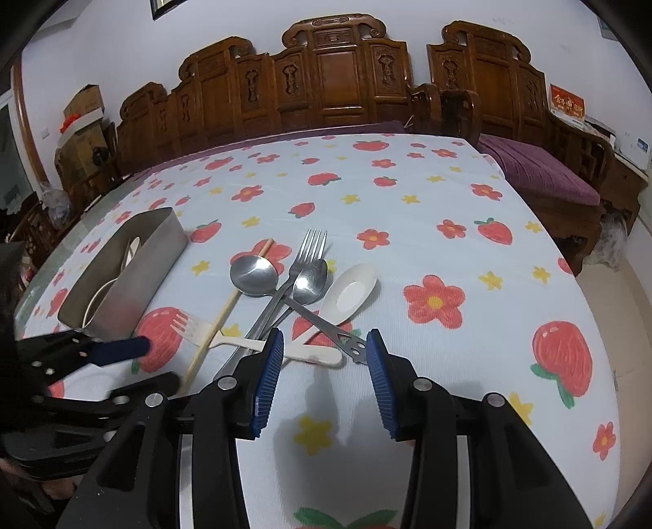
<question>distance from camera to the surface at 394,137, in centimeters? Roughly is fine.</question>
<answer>About 53 cm</answer>
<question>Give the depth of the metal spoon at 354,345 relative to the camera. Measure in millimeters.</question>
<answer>About 177 mm</answer>
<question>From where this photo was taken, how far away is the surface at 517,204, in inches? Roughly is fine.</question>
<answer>About 11 in</answer>
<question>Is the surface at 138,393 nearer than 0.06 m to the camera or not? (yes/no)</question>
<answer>No</answer>
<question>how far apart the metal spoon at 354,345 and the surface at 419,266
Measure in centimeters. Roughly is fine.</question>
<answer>About 10 cm</answer>
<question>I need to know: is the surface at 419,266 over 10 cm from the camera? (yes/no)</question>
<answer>Yes</answer>
